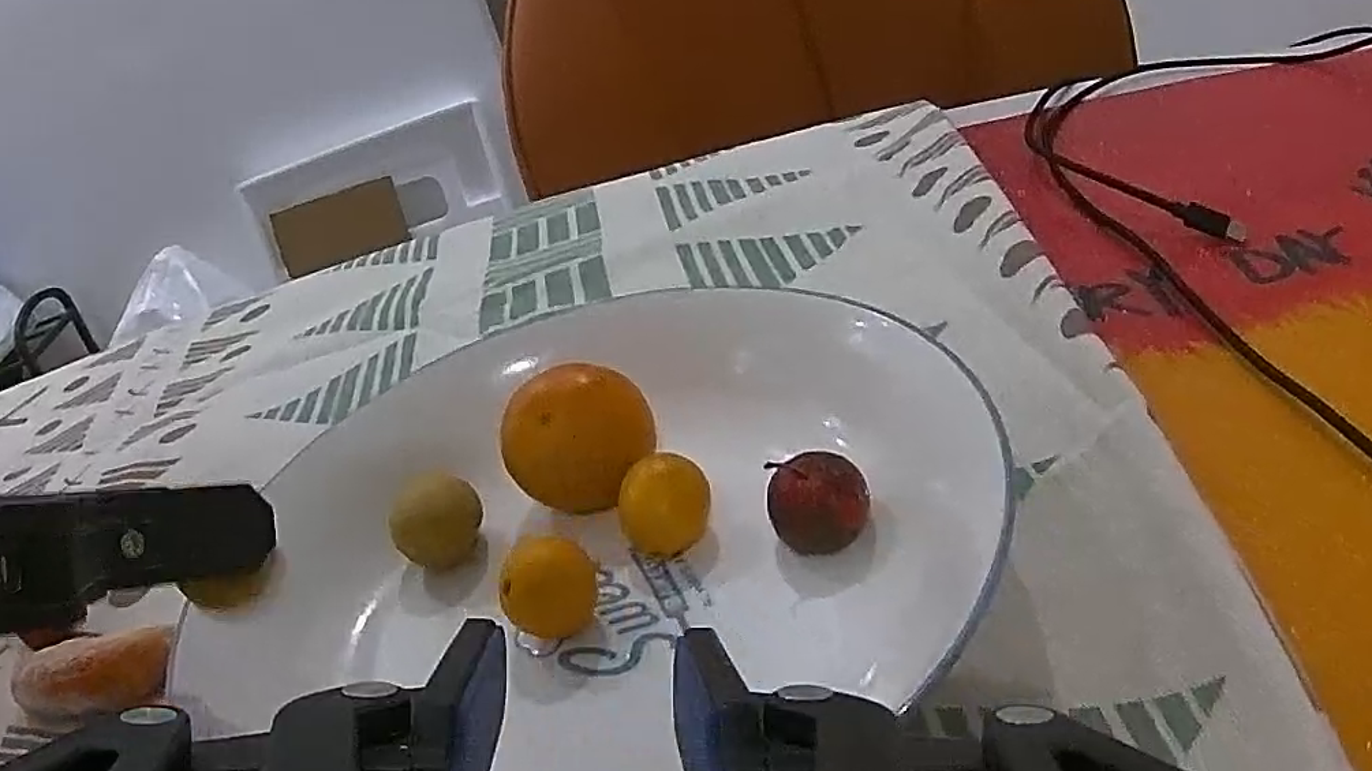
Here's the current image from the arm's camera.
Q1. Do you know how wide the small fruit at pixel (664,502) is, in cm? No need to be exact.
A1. About 2 cm.

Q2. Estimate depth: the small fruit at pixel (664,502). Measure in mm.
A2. About 255 mm.

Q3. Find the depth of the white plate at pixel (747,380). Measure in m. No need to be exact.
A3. About 0.29 m.

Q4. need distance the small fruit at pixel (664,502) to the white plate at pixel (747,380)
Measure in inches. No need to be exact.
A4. About 2 in.

